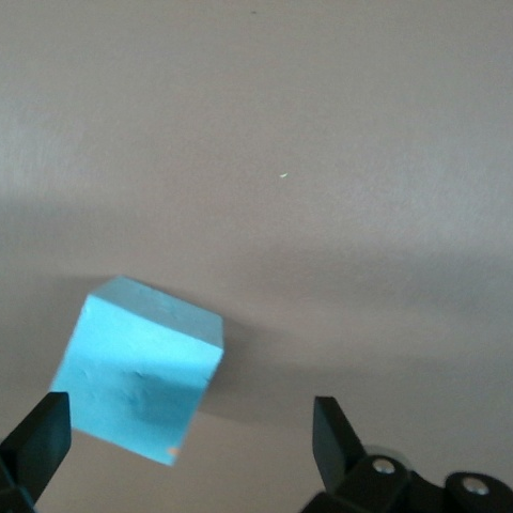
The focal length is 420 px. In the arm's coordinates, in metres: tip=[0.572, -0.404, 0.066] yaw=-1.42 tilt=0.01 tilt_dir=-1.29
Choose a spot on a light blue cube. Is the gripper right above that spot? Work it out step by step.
Light blue cube: at (139, 369)
Where the gripper would land: (193, 403)
Offset right in the image ≈ -0.022 m
Offset up in the image ≈ 0.015 m
Image right, in the arm's axes = (cos(yaw), sin(yaw)) = (cos(-1.42), sin(-1.42)) = (0.150, -0.989)
Image up, in the arm's axes = (-sin(yaw), cos(yaw)) = (0.989, 0.150)
Move = offset right × image right + offset up × image up = -0.022 × (0.150, -0.989) + 0.015 × (0.989, 0.150) = (0.012, 0.024) m
Goal = tip + move = (0.572, -0.404) + (0.012, 0.024) = (0.584, -0.380) m
Length of the move = √(0.012² + 0.024²) = 0.027 m
Lined up (within 0.02 m)? 0.027 ≥ 0.02, so no
